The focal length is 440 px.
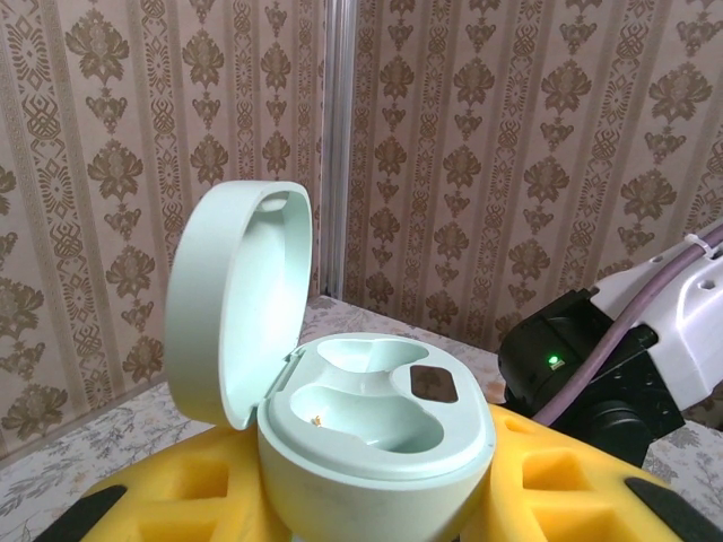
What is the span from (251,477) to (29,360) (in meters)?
0.583

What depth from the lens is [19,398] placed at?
50.8 centimetres

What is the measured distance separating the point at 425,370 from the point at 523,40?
707 mm

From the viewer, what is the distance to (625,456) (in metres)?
0.206

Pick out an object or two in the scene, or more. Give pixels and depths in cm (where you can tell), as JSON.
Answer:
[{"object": "charging case", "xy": [379, 446]}, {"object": "small dark square", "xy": [432, 385], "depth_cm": 8.2}]

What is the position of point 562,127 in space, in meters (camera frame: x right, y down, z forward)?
(0.295, -0.217, 0.655)

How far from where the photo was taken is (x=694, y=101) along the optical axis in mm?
565

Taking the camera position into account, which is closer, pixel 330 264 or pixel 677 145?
pixel 677 145

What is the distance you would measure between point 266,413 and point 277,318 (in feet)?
0.120

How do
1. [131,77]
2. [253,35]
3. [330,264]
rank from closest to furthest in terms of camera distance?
[131,77], [253,35], [330,264]

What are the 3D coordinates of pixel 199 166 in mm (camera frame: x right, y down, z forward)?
(-241, -153, 637)

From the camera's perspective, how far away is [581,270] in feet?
2.285

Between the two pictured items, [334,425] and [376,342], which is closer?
[334,425]

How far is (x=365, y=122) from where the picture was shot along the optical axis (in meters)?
0.830

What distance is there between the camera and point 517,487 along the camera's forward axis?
2.44 inches

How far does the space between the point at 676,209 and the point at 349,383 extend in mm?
691

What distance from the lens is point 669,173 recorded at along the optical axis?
0.599 meters

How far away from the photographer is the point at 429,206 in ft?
2.654
